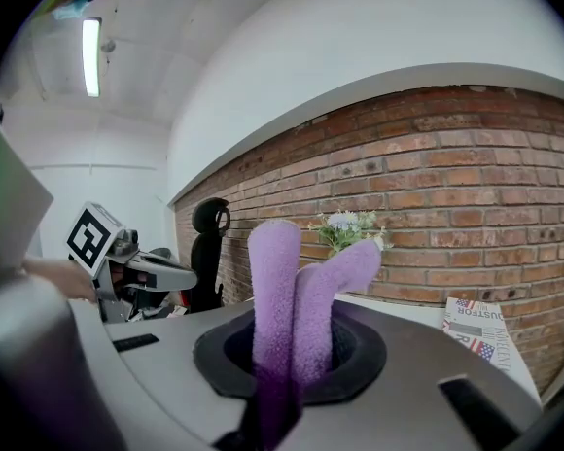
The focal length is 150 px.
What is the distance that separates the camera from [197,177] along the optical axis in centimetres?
111.7

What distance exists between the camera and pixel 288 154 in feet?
2.063

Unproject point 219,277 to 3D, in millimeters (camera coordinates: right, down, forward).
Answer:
(-556, 456, 1215)

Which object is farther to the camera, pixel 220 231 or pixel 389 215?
pixel 220 231

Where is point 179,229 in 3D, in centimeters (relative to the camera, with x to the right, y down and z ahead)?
(-169.3, 7.4, 218.4)

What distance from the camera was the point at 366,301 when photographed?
42.2 centimetres

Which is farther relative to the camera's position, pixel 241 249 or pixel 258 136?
pixel 241 249

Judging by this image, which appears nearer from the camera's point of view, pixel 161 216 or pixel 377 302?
pixel 377 302

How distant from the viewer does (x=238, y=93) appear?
25.06 inches

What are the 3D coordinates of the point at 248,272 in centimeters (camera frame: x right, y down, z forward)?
(-21.2, 29.5, 89.3)

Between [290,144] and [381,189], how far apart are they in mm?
439

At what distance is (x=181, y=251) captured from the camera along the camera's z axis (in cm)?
220.7

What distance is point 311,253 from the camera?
58.2cm

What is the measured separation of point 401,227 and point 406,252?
78 millimetres

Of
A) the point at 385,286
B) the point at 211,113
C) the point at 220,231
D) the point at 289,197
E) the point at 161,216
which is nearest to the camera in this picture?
the point at 385,286

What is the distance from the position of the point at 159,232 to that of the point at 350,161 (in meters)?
3.033

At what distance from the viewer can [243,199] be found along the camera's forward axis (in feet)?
2.878

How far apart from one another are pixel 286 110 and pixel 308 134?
0.484 feet

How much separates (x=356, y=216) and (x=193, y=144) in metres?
1.422

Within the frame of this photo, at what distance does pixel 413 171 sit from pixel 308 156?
15.26 inches

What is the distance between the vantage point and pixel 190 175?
3.875 feet

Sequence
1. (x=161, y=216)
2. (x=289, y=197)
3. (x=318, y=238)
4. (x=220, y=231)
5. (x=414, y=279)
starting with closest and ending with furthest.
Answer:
(x=414, y=279) → (x=318, y=238) → (x=289, y=197) → (x=220, y=231) → (x=161, y=216)

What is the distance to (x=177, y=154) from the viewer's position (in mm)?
1584
